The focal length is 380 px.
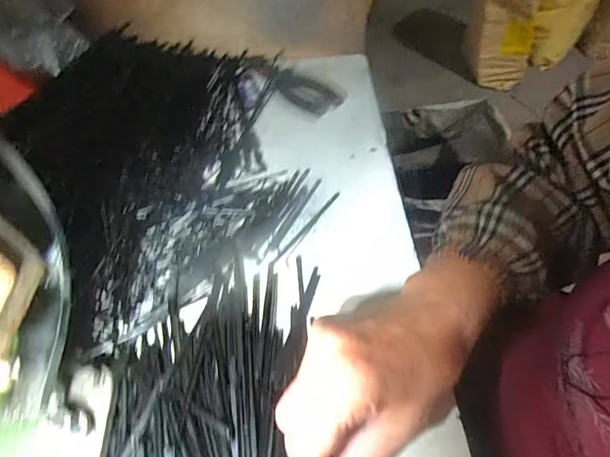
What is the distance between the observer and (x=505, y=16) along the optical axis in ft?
5.438

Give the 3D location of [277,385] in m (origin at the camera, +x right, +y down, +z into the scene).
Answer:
(-0.018, 0.103, 0.251)

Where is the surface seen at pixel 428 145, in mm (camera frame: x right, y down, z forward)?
(263, -176, 810)

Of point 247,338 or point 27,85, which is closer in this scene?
point 247,338

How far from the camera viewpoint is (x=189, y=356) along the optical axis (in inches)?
10.73

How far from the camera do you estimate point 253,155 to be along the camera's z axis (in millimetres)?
420

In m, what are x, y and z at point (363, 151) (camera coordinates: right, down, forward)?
(0.064, -0.084, 0.416)

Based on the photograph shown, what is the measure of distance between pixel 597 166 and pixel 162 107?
0.470 meters

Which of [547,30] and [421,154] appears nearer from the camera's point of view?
[421,154]

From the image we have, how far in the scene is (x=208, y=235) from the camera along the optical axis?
1.126 feet

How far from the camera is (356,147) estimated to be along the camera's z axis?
42.2 cm

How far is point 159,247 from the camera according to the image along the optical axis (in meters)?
0.339

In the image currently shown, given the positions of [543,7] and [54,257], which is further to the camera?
[543,7]

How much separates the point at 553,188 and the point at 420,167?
605 millimetres

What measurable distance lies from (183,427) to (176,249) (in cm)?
15.0

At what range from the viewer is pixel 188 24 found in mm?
504

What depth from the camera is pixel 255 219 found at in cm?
35.8

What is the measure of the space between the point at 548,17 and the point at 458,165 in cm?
142.6

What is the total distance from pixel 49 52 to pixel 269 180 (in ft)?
1.104

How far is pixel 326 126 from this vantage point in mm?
452

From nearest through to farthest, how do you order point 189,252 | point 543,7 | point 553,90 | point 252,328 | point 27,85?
point 252,328 < point 189,252 < point 27,85 < point 543,7 < point 553,90

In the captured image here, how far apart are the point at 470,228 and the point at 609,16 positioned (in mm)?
2281

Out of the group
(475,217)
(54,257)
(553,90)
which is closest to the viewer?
(54,257)
